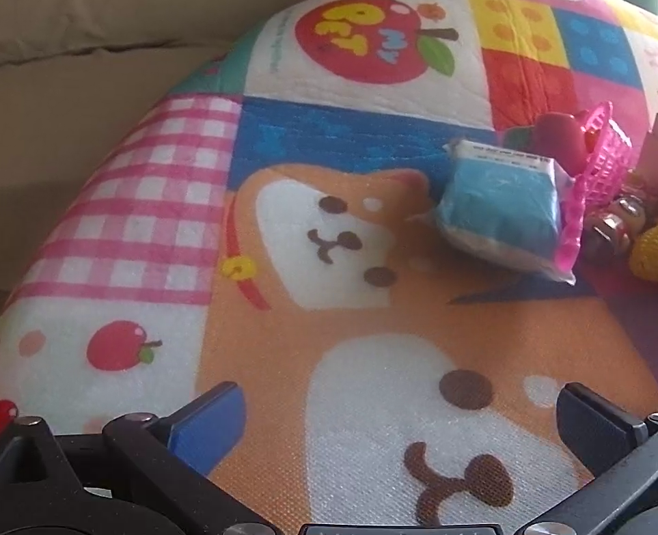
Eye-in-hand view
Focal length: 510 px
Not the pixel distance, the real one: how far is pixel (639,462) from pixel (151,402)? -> A straight line from pixel (639,462) to pixel (151,402) would be 16.5 centimetres long.
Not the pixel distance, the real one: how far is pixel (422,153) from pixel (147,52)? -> A straight line from pixel (422,153) to pixel (147,52) would be 85.6 centimetres long.
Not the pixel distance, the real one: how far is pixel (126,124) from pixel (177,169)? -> A straight line from pixel (126,124) to pixel (177,169) would be 45.5 centimetres long.
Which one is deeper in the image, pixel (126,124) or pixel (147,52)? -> Of pixel (147,52) and pixel (126,124), the one with the larger depth is pixel (147,52).
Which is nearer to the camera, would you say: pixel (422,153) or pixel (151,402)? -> Between pixel (422,153) and pixel (151,402), the one closer to the camera is pixel (151,402).
